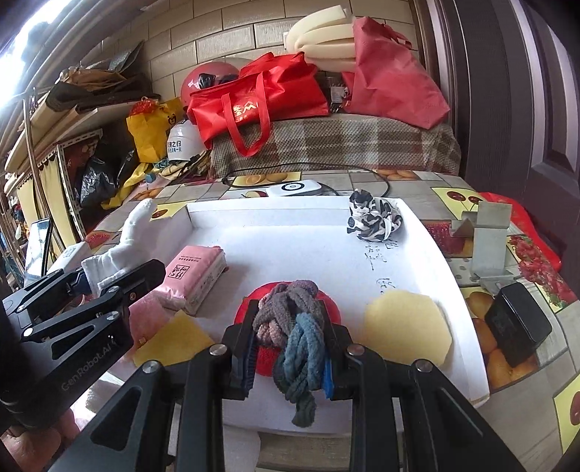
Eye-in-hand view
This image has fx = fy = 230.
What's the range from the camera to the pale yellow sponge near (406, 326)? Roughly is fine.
roughly 13 cm
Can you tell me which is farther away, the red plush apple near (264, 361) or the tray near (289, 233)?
the tray
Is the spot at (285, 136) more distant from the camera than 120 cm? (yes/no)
no
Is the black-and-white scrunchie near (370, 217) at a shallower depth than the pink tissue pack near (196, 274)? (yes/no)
no
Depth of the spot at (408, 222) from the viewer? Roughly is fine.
roughly 23 cm
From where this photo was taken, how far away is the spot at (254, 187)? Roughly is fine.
roughly 46 cm
